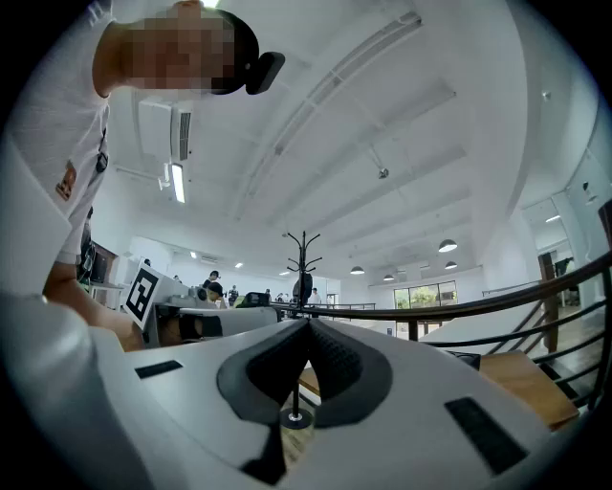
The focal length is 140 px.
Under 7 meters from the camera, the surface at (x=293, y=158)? yes
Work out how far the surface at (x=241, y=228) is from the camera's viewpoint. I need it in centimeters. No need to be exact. 528 centimeters
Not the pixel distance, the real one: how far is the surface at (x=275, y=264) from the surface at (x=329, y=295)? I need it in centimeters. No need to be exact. 313 centimeters
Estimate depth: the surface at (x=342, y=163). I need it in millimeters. 2980 millimeters
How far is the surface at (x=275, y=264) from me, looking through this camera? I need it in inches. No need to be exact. 293 inches
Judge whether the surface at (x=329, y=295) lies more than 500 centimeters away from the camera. yes
